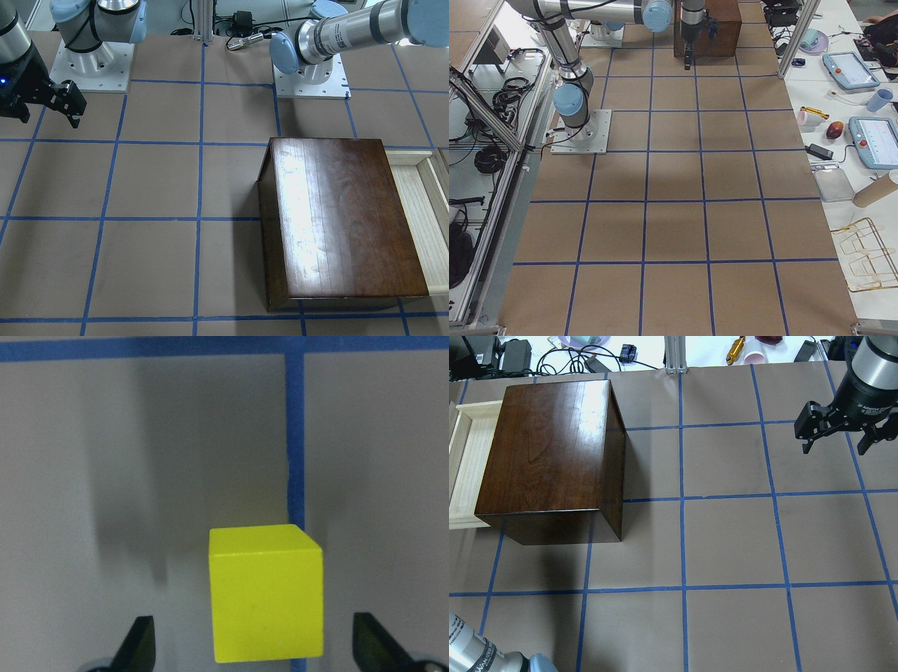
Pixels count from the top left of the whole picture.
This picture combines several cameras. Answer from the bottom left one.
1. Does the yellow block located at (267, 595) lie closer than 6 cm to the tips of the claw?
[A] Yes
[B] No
[A]
